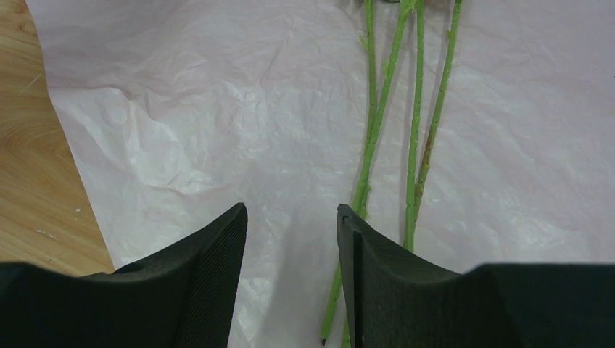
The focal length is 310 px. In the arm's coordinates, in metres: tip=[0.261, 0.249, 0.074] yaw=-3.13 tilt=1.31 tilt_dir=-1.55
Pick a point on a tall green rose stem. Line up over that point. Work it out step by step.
Tall green rose stem: pixel (423, 170)
Where the gripper would land: (296, 239)
Gap right in the picture: about 0.087 m
Gap up in the picture: about 0.047 m
Picture right, in the arm's axes = (cos(yaw), sin(yaw)) = (cos(-3.13), sin(-3.13)) = (-1.000, -0.012)
Picture up, in the arm's axes = (-sin(yaw), cos(yaw)) = (0.012, -1.000)
Move = gap right * picture right + gap up * picture up = 0.087 * (-1.000, -0.012) + 0.047 * (0.012, -1.000) = (-0.086, -0.048) m
New position = tip + move = (0.261, 0.249) + (-0.086, -0.048) = (0.175, 0.201) m
Distance to move = sqrt((-0.086)^2 + (-0.048)^2) = 0.098 m
Already lined up (within 0.02 m)? 0.098 >= 0.02, so no
